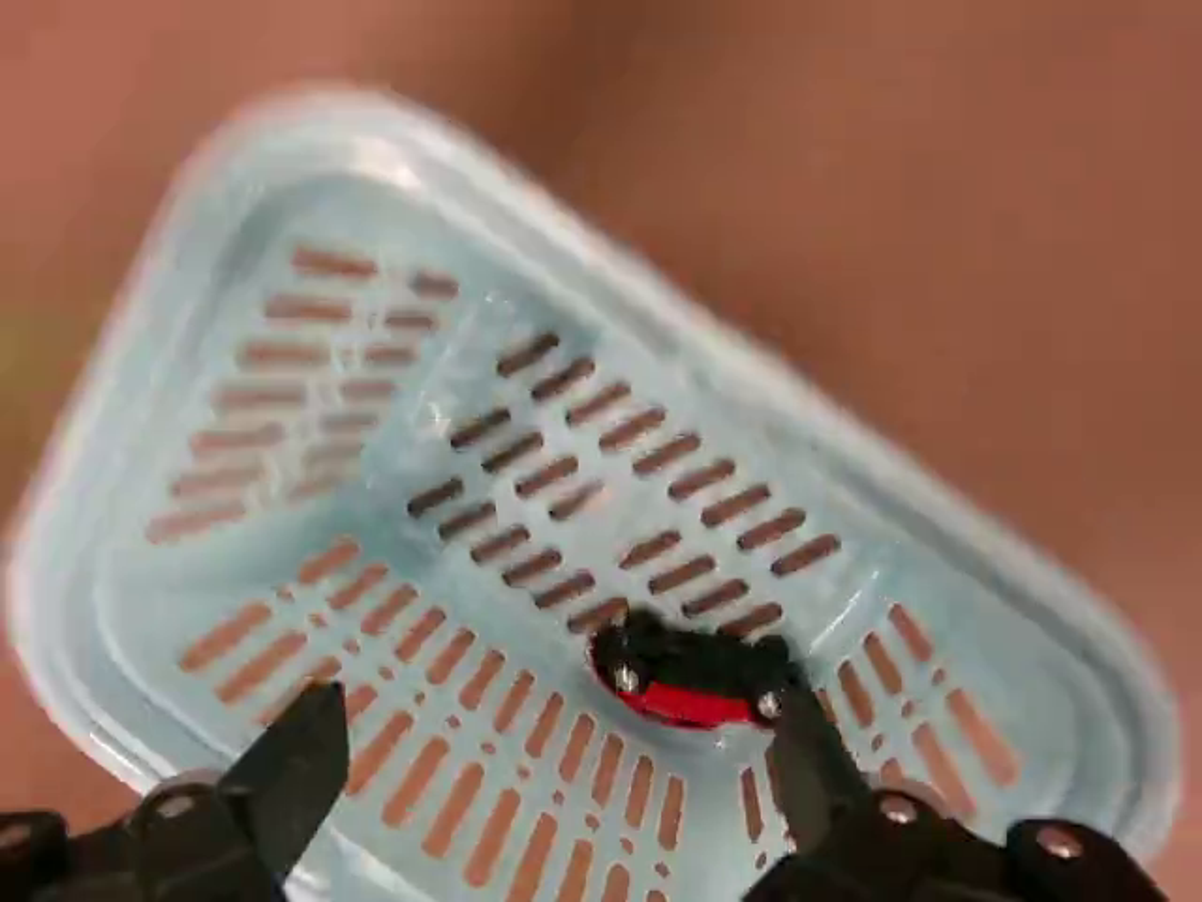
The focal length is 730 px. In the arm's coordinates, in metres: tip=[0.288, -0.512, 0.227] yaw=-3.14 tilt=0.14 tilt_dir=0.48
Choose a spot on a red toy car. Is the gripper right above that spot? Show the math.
Red toy car: pixel (699, 681)
Spot straight below the gripper: (651, 475)
Gap right in the image ≈ 0.027 m
Gap up in the image ≈ -0.102 m
Image right, in the arm's axes = (cos(yaw), sin(yaw)) = (cos(-3.14), sin(-3.14)) = (-1.000, -0.002)
Image up, in the arm's axes = (-sin(yaw), cos(yaw)) = (0.002, -1.000)
Move = gap right × image right + gap up × image up = 0.027 × (-1.000, -0.002) + (-0.102) × (0.002, -1.000) = (-0.027, 0.102) m
New position = tip + move = (0.288, -0.512) + (-0.027, 0.102) = (0.261, -0.410) m
Distance to move = √((-0.027)² + 0.102²) = 0.106 m
Lined up (within 0.02 m)? 0.106 ≥ 0.02, so no
